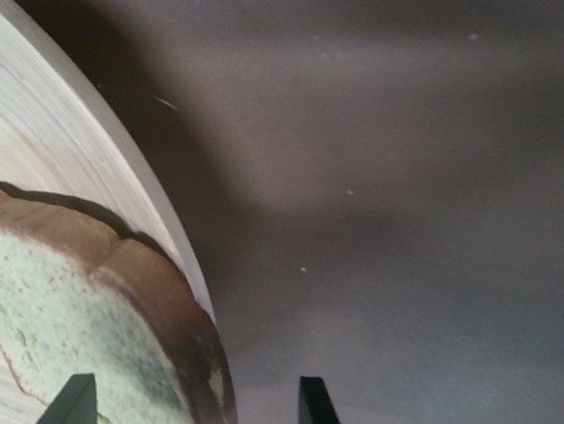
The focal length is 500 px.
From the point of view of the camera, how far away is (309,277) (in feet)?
0.638

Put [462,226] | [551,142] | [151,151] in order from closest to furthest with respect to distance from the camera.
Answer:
[551,142], [462,226], [151,151]

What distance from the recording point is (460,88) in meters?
0.144

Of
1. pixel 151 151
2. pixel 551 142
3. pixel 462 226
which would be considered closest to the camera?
pixel 551 142

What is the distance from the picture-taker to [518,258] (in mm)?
165

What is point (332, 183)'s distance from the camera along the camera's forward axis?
0.171 meters

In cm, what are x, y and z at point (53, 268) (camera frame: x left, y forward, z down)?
(7.6, 15.9, 1.9)

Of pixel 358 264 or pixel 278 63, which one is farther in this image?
pixel 358 264

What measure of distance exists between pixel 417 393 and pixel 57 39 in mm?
197

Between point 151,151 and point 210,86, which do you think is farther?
point 151,151

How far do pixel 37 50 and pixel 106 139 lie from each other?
0.090ft

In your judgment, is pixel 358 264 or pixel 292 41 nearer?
pixel 292 41

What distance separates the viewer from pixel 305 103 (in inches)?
6.28

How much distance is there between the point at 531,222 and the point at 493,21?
0.061 metres

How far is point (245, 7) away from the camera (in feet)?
0.491

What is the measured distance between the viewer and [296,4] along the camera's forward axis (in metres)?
0.145

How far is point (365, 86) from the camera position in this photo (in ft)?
0.497

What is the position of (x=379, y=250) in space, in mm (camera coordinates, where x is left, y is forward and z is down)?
(-34, 179, 14)

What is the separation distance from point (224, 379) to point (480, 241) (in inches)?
3.64

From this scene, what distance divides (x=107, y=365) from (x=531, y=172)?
0.490ft

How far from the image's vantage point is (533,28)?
132 mm

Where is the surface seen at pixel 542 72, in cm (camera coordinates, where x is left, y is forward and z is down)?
(-6.7, 13.6, -3.6)
